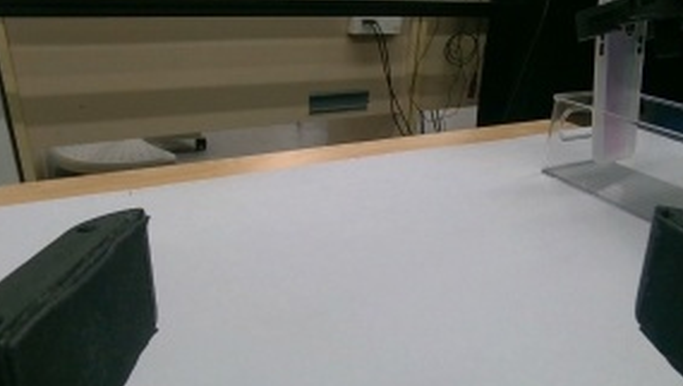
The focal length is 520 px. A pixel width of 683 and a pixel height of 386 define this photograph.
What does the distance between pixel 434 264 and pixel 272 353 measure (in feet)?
0.42

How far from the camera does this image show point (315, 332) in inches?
10.31

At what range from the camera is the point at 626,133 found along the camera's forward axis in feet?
1.44

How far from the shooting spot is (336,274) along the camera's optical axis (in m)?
0.31

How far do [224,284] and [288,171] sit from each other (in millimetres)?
184

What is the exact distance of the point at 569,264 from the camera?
0.34m

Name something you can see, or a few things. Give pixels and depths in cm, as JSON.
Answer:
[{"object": "stand", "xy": [657, 154], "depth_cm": 44.4}, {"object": "case", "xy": [617, 89], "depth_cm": 44.8}]

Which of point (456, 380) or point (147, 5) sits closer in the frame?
point (456, 380)

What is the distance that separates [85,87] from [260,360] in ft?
4.22

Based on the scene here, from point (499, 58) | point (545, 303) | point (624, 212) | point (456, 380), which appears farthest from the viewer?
point (499, 58)

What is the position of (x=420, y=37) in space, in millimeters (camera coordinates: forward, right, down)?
(1694, 258, -508)

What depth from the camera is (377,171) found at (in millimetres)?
477

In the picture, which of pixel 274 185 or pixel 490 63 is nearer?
pixel 274 185

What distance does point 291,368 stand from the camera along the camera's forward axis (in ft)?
0.78

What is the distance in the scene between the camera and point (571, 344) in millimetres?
264

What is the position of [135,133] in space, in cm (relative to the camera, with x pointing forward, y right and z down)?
(141.9, -56.7, -16.5)

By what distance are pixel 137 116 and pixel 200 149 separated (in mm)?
789

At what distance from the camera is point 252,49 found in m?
1.47
